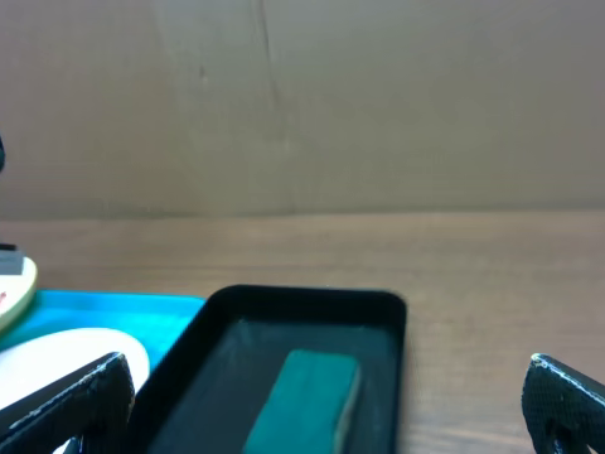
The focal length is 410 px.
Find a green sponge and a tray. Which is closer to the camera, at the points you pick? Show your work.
Green sponge: pixel (305, 415), depth: about 27.0 cm
Tray: pixel (201, 397), depth: about 32.7 cm
Comparison: 27.0 < 32.7
Closer to the camera: green sponge
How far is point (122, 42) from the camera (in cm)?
58.7
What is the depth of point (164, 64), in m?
0.591
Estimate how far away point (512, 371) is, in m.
0.323
